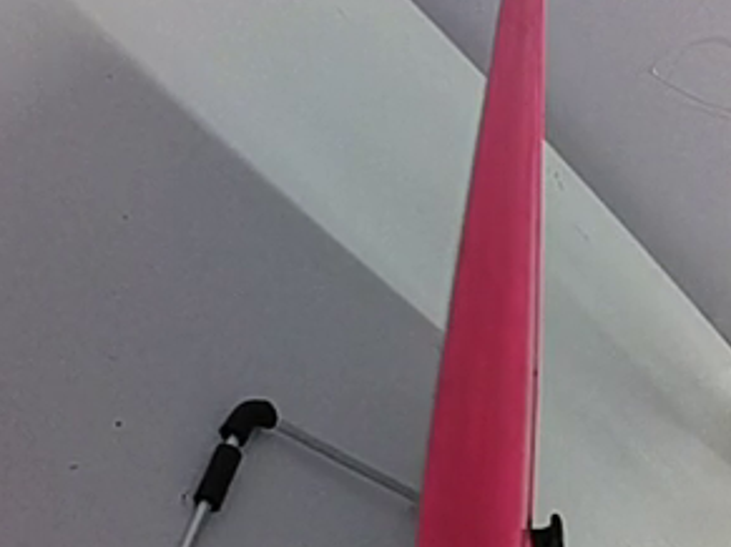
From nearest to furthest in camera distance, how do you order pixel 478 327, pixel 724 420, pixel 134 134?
pixel 478 327, pixel 134 134, pixel 724 420

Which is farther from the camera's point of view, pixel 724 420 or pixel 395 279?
pixel 724 420

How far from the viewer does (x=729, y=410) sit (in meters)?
0.677

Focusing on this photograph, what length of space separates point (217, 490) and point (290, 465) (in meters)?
0.044

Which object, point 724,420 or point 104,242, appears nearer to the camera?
point 104,242

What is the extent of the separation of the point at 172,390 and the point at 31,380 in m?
0.059

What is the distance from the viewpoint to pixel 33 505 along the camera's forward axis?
25.7 centimetres

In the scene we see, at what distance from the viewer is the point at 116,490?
281 millimetres

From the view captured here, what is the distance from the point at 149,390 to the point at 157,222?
87mm

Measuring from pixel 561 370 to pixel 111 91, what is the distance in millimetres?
317

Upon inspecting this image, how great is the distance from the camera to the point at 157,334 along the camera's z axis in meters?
0.334

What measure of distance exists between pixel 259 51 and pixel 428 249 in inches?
6.33

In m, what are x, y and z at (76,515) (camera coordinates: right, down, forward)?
(-0.097, 0.079, 0.265)

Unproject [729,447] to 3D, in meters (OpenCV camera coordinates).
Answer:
(0.289, 0.141, 0.630)

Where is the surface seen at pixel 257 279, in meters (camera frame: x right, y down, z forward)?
(-0.050, 0.003, 0.394)

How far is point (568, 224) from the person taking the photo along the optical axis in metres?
0.677

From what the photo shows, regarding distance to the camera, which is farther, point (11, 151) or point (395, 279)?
point (395, 279)

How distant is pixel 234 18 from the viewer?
521mm

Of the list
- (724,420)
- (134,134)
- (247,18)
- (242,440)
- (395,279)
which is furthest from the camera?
(724,420)

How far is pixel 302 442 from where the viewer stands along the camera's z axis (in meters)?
0.350

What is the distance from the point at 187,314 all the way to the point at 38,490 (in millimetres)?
110

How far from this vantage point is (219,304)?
1.210 feet

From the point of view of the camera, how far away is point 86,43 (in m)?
0.411
